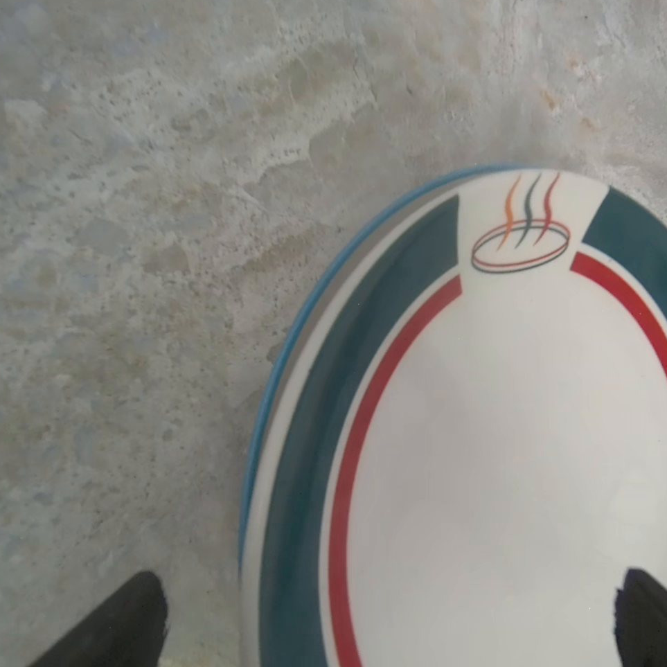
Question: If we only count the gripper's forward direction, how far is the teal-rimmed plate @ (515, 478) from the fingertips, in centimeters? Leave out the unit.
Answer: 6.1

Question: Whether the teal-rimmed plate @ (515, 478) is to the gripper's right.
Answer: Yes

